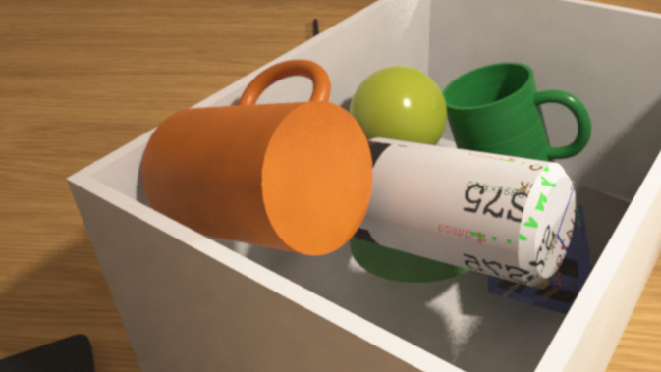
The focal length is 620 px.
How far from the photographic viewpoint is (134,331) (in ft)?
1.314

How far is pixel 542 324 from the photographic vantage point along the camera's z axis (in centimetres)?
44.6

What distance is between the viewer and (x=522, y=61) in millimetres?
549

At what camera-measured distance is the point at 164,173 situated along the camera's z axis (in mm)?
344

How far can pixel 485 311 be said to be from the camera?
460 millimetres

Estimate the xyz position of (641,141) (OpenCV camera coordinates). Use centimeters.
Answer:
(26.3, -3.7, 51.8)

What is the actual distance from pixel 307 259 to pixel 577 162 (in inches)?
10.37

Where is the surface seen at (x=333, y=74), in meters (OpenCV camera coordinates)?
(0.002, -0.087, 0.489)

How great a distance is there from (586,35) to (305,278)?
0.301 metres

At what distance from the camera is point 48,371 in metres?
0.432

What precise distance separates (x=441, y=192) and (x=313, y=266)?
20.7 cm

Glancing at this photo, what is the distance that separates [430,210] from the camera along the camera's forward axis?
1.077 feet

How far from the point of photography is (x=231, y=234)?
0.328 meters

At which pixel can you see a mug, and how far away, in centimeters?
[264,168], 28.6 centimeters

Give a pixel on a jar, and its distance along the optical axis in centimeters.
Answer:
[469,209], 31.4 centimeters

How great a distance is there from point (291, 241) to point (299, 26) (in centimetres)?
67.5
